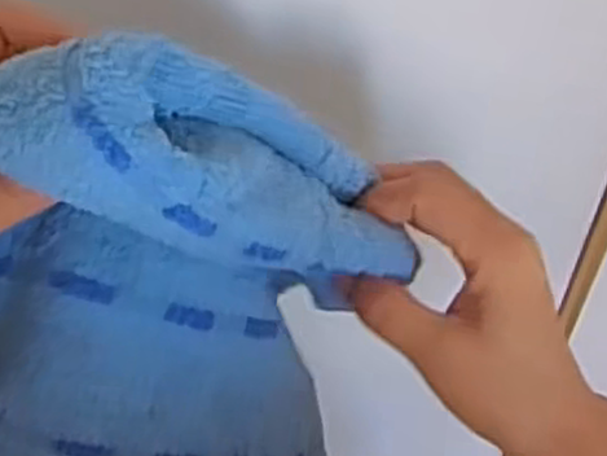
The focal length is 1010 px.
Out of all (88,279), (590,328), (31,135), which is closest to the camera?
(31,135)

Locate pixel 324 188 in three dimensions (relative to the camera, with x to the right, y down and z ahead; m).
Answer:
(0.007, -0.014, 0.346)

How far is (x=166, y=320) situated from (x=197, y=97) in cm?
7.7

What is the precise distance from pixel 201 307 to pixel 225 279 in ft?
0.040

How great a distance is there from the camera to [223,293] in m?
0.332

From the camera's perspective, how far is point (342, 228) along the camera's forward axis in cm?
34.4

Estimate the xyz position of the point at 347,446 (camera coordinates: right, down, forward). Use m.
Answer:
(0.060, 0.295, 1.364)

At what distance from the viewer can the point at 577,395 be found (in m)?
0.377

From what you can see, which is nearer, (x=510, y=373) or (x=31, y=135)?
(x=31, y=135)

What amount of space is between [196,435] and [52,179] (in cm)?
12.6

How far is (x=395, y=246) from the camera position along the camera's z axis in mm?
373

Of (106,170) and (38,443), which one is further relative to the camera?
(38,443)

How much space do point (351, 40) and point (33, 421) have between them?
10.29 inches

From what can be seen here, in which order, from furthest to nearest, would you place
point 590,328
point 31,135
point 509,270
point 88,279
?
point 590,328 > point 509,270 > point 88,279 > point 31,135

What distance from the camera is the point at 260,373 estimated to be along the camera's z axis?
365 millimetres

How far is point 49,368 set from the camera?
31.3 centimetres

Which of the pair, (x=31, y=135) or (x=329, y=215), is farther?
(x=329, y=215)

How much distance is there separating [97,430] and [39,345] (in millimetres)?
36

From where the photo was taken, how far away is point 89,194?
0.891 ft

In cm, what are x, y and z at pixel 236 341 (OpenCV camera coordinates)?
(-2.3, 3.9, 34.9)

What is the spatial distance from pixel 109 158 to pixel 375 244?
130mm

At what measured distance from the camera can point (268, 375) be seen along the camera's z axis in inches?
14.53

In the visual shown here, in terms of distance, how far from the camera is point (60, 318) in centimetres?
31.0
